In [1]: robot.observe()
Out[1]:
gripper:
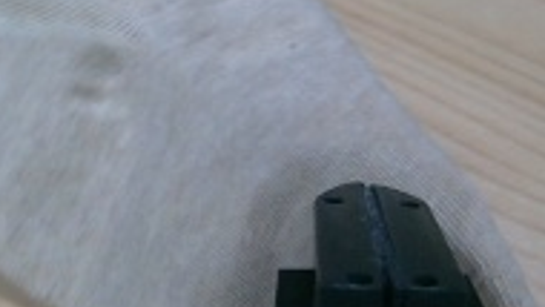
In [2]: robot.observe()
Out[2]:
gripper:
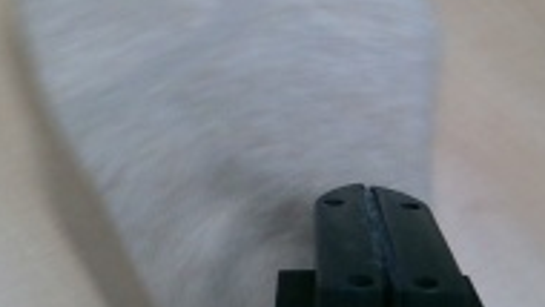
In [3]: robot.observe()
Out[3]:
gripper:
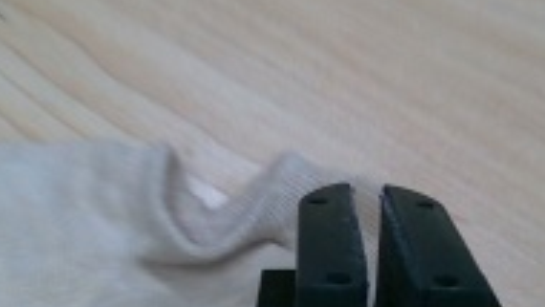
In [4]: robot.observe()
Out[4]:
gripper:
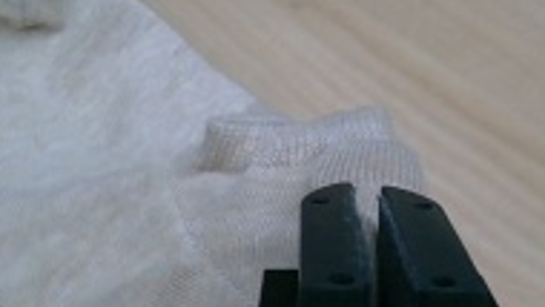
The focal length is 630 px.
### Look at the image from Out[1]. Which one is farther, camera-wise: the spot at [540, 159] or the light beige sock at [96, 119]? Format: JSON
{"value": "spot at [540, 159]"}

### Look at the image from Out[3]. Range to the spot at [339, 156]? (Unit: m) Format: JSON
{"value_m": 0.158}

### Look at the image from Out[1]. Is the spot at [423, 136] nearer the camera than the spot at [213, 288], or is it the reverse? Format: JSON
{"value": "spot at [213, 288]"}

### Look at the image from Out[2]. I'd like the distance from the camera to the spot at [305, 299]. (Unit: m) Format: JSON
{"value_m": 0.080}

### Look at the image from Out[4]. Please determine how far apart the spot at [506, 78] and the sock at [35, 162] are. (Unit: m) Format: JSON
{"value_m": 0.179}

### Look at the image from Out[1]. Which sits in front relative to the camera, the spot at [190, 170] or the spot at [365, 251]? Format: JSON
{"value": "spot at [365, 251]"}

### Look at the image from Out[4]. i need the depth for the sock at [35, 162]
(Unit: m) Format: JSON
{"value_m": 0.146}

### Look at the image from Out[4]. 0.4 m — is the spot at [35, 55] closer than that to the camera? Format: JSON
{"value": true}

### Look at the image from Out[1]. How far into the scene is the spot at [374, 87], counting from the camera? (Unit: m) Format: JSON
{"value_m": 0.121}

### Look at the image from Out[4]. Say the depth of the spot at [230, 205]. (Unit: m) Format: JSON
{"value_m": 0.116}

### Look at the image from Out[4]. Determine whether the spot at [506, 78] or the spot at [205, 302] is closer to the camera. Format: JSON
{"value": "spot at [205, 302]"}

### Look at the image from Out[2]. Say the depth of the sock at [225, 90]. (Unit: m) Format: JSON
{"value_m": 0.112}

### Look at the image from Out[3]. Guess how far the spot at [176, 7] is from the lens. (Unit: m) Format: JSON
{"value_m": 0.189}

